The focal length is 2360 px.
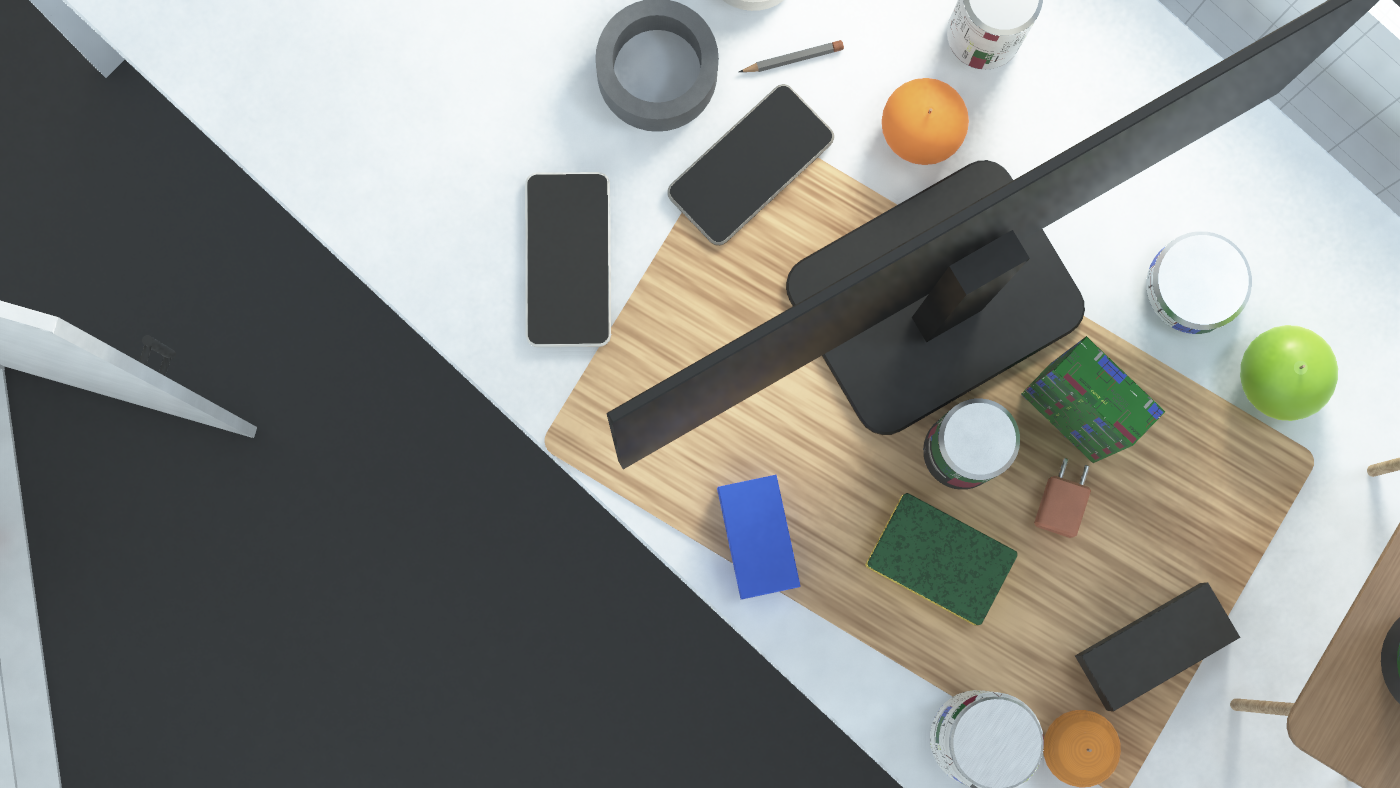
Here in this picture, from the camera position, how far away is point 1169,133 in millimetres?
1737

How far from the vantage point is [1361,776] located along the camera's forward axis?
175.7 centimetres

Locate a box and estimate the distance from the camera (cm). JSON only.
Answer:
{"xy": [1092, 401], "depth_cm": 185.1}

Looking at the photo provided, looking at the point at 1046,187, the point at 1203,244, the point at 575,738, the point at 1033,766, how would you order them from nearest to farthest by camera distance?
the point at 1046,187
the point at 1033,766
the point at 1203,244
the point at 575,738

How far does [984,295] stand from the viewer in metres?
1.864

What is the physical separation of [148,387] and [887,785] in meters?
1.037

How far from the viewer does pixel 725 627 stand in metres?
2.884

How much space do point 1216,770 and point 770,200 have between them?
615 mm

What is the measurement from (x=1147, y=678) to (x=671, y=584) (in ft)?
3.300

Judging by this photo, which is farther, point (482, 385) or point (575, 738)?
point (575, 738)

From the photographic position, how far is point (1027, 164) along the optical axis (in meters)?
2.051

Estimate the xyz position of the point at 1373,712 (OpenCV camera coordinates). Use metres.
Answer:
(0.503, 0.238, 1.763)

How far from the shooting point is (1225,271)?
2008mm

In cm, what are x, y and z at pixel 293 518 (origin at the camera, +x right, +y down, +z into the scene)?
(-49.8, 15.2, 289.1)

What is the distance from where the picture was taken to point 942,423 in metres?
1.904

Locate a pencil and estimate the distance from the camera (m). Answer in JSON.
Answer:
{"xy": [795, 57], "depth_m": 2.050}

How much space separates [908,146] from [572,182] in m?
0.290

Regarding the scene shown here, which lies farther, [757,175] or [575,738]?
[575,738]

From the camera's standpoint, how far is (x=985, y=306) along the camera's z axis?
6.558 ft
